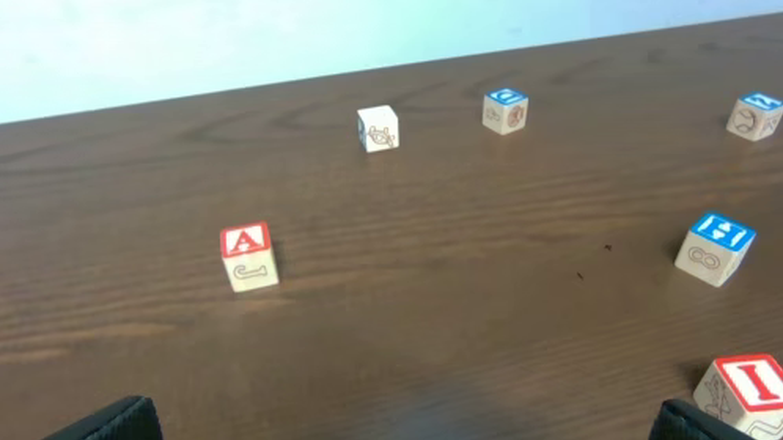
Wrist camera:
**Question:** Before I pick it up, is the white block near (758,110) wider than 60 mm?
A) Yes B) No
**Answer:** B

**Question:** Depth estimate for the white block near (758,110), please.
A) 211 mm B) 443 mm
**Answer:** B

